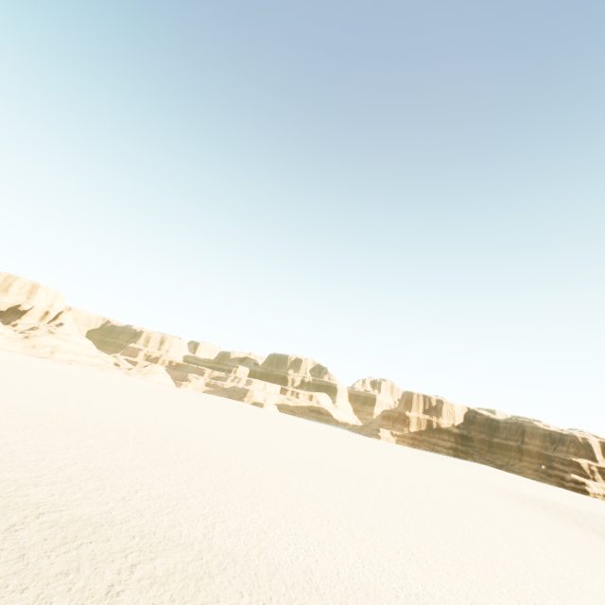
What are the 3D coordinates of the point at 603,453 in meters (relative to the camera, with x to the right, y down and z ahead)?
(69.30, 34.70, 69.62)

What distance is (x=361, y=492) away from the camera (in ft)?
68.5

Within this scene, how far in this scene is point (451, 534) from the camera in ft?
54.5

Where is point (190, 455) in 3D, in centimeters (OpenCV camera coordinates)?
(-729, 994, 1969)

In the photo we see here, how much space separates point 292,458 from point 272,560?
18.7 metres

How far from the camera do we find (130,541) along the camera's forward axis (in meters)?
8.73

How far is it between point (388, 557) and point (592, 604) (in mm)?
8558

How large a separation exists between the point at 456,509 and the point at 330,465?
10.5 m

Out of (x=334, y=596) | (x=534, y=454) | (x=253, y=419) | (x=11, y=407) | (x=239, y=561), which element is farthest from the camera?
(x=534, y=454)

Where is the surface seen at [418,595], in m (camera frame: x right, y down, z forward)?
(3.69, 9.33, 9.65)

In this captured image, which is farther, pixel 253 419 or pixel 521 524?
pixel 253 419

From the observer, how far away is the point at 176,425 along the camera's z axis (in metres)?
29.0

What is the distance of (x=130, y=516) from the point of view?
33.1ft

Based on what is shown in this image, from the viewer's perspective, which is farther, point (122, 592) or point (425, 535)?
point (425, 535)

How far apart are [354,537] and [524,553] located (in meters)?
11.1

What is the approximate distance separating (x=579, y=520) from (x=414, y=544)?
107 feet

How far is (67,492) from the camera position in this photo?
10.6m

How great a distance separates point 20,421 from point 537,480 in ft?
305

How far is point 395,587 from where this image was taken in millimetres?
9766

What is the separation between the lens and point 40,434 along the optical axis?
16.3m

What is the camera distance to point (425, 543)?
14383mm

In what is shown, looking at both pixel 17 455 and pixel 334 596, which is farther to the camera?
pixel 17 455

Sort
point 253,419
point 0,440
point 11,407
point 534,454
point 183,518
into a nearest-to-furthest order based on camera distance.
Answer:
point 183,518, point 0,440, point 11,407, point 253,419, point 534,454
